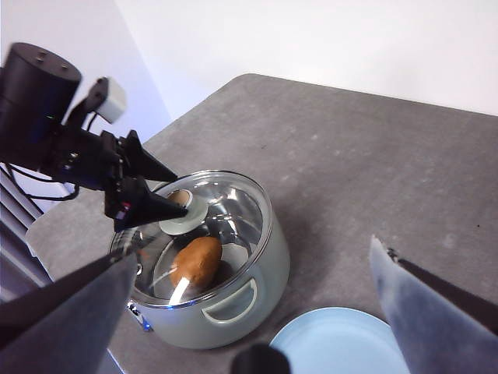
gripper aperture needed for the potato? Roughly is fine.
roughly 64 millimeters
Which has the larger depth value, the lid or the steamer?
the lid
